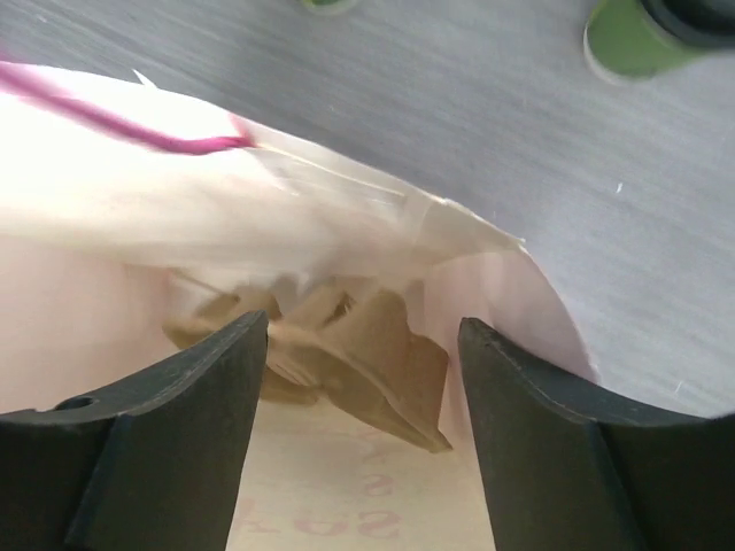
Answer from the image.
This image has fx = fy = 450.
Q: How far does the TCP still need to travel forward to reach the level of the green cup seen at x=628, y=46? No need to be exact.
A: 18 cm
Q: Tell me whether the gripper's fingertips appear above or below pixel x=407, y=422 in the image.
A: above
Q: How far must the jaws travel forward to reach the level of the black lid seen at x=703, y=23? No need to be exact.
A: 14 cm
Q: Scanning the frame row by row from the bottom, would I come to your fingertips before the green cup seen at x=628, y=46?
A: yes
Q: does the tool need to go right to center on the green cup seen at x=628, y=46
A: yes
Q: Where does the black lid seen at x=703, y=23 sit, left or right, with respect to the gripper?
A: right
